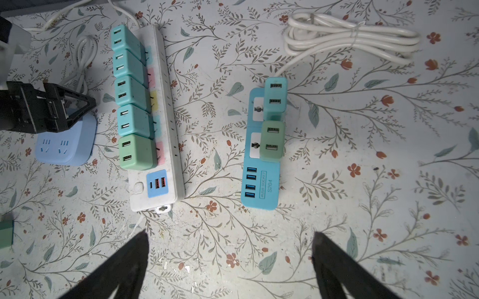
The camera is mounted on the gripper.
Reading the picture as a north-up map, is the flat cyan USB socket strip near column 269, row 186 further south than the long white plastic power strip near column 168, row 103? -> Yes.
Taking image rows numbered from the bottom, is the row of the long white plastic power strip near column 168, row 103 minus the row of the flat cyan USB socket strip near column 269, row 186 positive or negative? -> Positive.
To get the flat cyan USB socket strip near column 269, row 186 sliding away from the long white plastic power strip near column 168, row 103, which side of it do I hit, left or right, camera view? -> Left.
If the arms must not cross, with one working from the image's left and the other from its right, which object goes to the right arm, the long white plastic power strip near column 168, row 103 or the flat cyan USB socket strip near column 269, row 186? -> The flat cyan USB socket strip.
